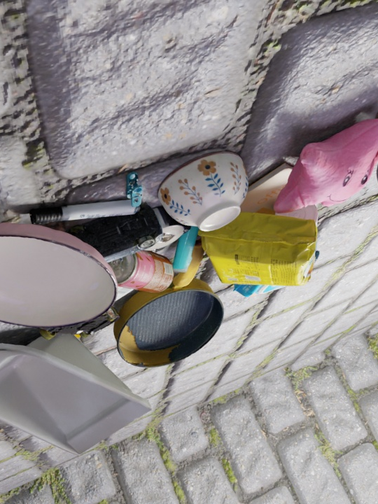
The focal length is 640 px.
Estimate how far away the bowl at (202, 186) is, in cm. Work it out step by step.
Edges: (157, 191), (247, 191)
Physical size: about 10.9 cm
Apparent size = 247 - 157 = 90 px
Depth = focal length * physical size / apparent size = 640 * 10.9 / 90 = 77.5 cm
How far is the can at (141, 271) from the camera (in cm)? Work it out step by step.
Edges: (109, 264), (173, 273)
Physical size: about 8.9 cm
Apparent size = sqrt((173 - 109)^2 + (273 - 264)^2) = 65 px
Depth = focal length * physical size / apparent size = 640 * 8.9 / 65 = 87.6 cm
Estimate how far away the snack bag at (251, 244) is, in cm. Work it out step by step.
Edges: (201, 246), (316, 247)
Physical size: about 16.6 cm
Apparent size = sqrt((316 - 201)^2 + (247 - 246)^2) = 115 px
Depth = focal length * physical size / apparent size = 640 * 16.6 / 115 = 92.4 cm
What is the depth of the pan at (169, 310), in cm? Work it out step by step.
Edges: (121, 356), (210, 287)
Physical size: about 18.8 cm
Apparent size = sqrt((210 - 121)^2 + (356 - 287)^2) = 113 px
Depth = focal length * physical size / apparent size = 640 * 18.8 / 113 = 106.5 cm
